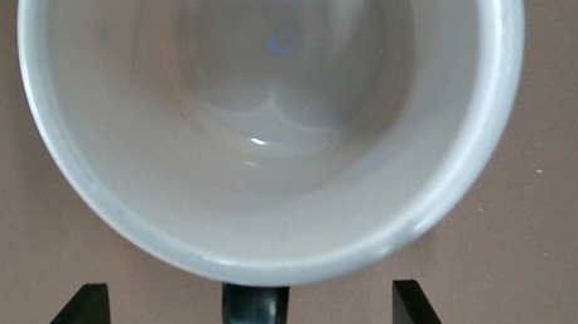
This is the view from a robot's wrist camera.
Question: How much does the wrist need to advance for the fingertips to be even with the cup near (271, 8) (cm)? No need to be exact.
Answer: 2

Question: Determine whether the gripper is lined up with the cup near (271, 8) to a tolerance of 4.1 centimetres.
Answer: no

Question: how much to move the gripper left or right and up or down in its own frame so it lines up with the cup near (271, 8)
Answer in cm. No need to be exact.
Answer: right by 1 and up by 9

